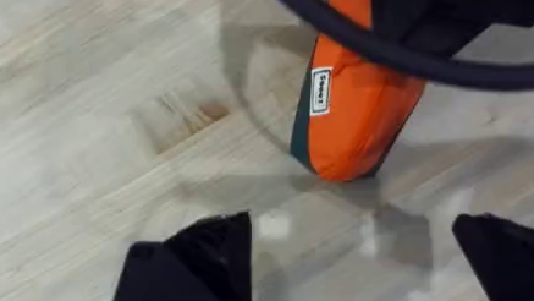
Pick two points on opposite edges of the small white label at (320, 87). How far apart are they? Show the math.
Actual size ~ 3.6 cm
Edge pixels: (319, 114), (321, 68)
Size in pixels = sqrt((321 - 319)**2 + (114 - 68)**2) = 46 px
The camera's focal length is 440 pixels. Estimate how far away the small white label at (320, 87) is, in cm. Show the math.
Distance = focal length * actual size / size in pixels = 440 * 3.6 / 46 = 34.4 cm
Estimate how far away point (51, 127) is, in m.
0.390
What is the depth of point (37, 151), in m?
0.389
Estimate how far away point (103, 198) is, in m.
0.386
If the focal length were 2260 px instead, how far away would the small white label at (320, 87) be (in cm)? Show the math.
Distance = focal length * actual size / size in pixels = 2260 * 3.6 / 46 = 176.9 cm
